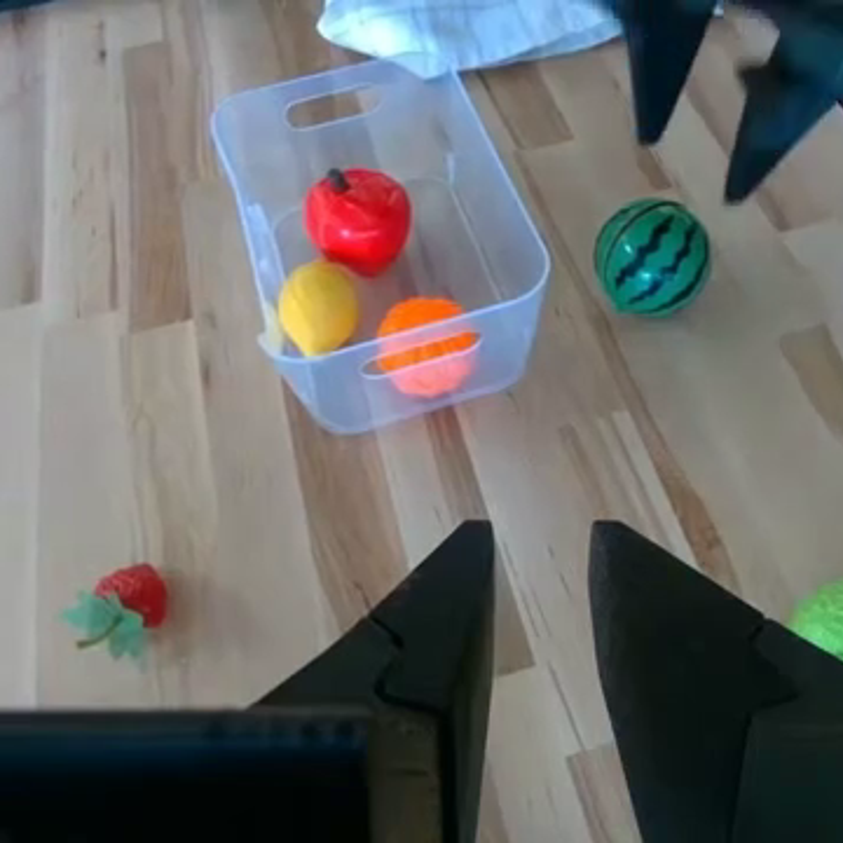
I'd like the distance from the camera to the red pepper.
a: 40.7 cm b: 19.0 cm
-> a
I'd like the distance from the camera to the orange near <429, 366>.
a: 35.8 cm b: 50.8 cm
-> a
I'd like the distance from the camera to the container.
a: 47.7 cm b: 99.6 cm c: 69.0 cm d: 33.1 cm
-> a
